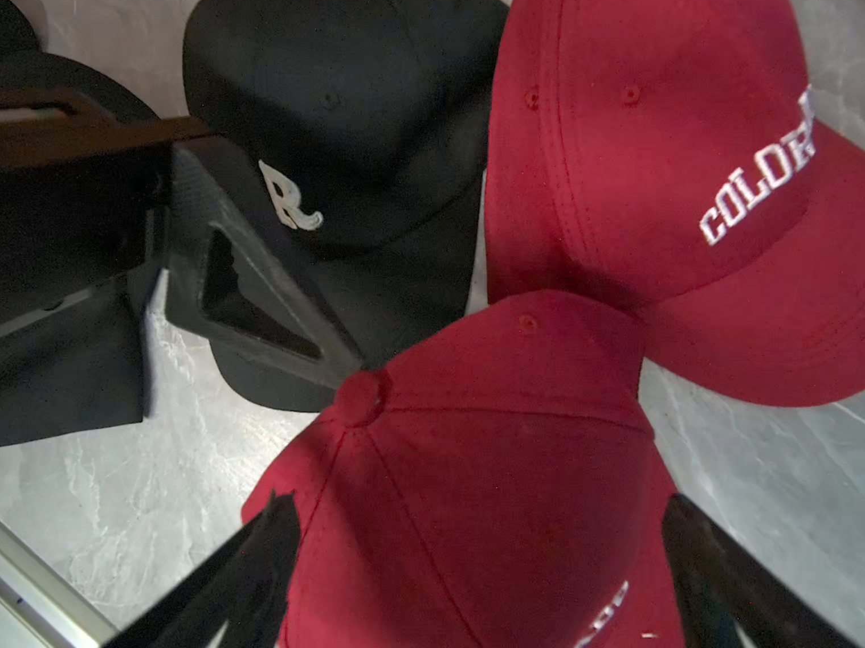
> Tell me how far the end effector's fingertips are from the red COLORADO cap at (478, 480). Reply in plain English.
The separation between the fingertips and the red COLORADO cap at (478, 480) measures 0.4 inches.
